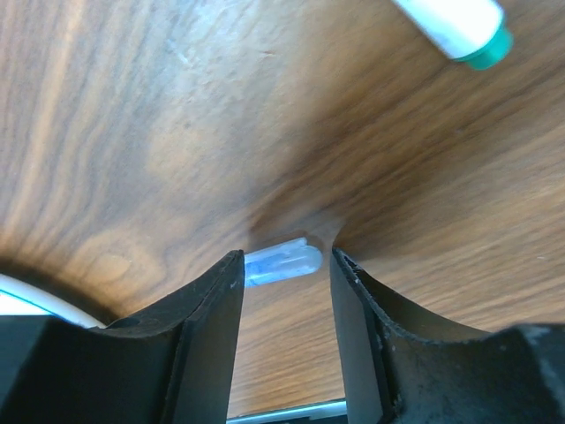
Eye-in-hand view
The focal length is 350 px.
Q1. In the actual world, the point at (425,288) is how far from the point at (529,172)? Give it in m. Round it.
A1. The estimated distance from the point at (529,172) to the point at (425,288) is 0.06 m.

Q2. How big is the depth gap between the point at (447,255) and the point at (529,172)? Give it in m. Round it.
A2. The distance from the camera to the point at (447,255) minus the distance to the point at (529,172) comes out to 0.03 m.

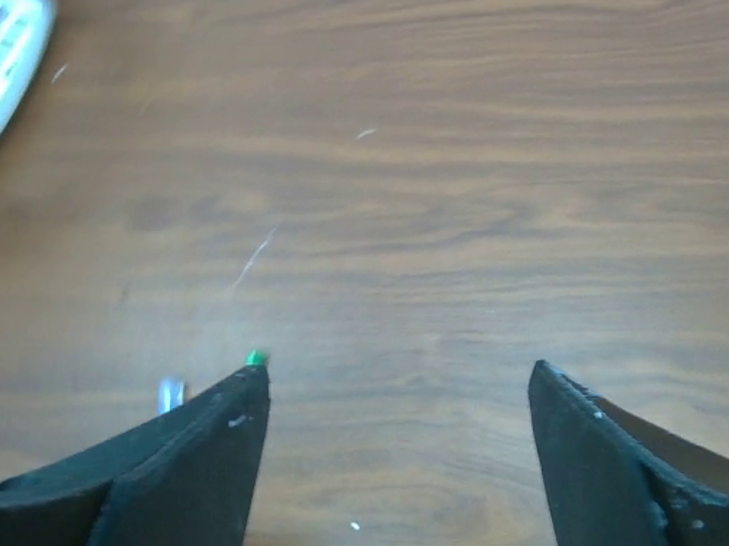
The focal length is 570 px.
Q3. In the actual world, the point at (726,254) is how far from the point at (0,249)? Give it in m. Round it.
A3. The estimated distance from the point at (0,249) to the point at (726,254) is 0.52 m.

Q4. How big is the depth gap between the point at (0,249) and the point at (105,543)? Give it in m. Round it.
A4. The distance from the camera to the point at (0,249) minus the distance to the point at (105,543) comes out to 0.38 m.

